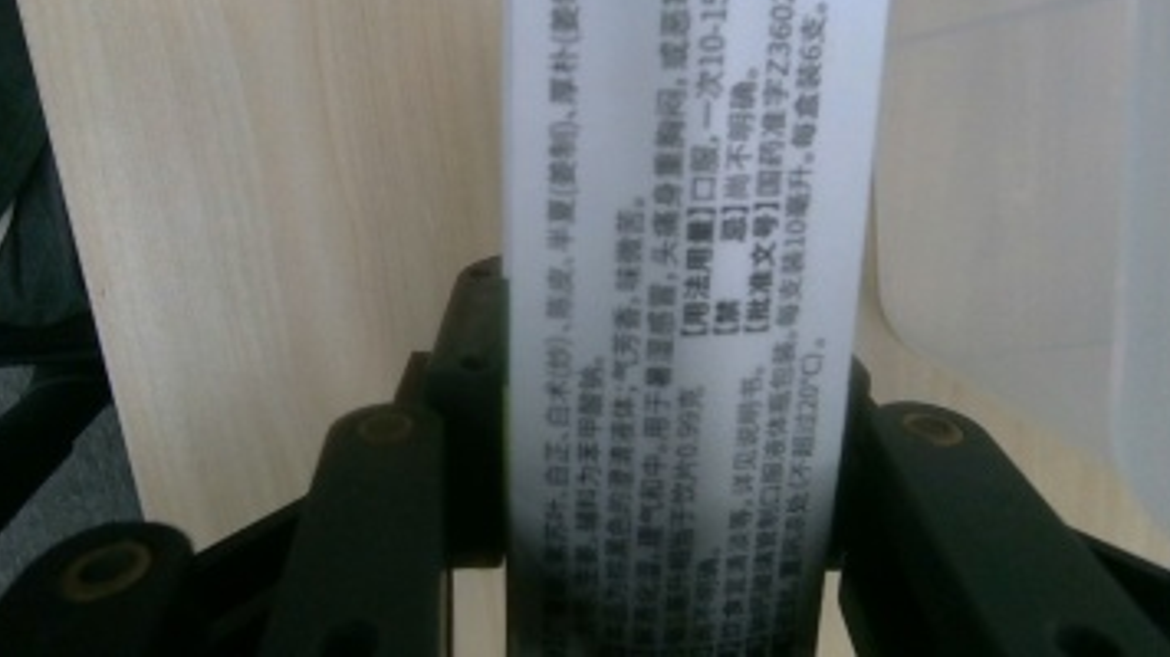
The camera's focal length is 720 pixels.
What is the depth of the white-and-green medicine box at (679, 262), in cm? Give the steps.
Physical span ≈ 3.2 cm
Endpoints: (504, 262), (859, 262)
Apparent span = 859 − 504 = 355 px
Distance from the camera = focal length × physical span / apparent span = 720 × 3.2 / 355 = 6.5 cm
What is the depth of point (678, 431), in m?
0.065
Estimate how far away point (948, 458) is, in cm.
6.7
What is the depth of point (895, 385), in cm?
21.4
